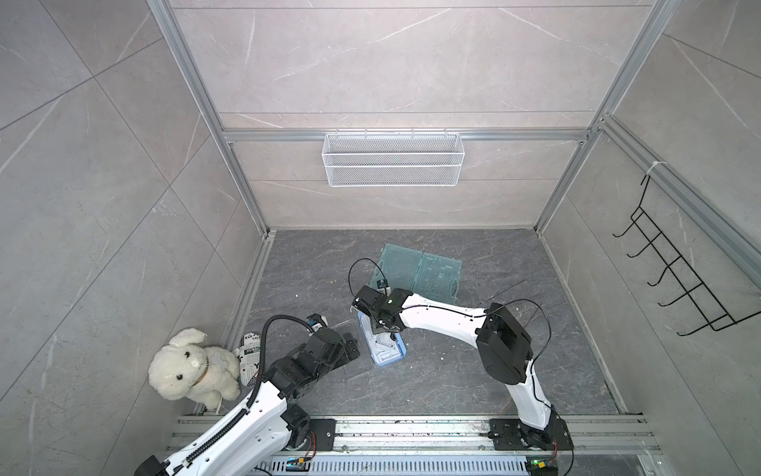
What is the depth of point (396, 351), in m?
0.883
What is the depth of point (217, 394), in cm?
79.4
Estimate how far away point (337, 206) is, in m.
1.178
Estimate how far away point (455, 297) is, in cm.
101.3
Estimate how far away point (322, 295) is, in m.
1.032
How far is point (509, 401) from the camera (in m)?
0.807
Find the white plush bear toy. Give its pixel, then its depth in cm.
(214, 376), 76.2 cm
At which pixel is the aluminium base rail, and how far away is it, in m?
(354, 435), 0.765 m
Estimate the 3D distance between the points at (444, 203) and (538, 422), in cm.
79.9
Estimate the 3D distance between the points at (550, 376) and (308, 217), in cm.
104.1
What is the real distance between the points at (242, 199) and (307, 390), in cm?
81.6
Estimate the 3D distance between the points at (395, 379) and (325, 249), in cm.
57.2
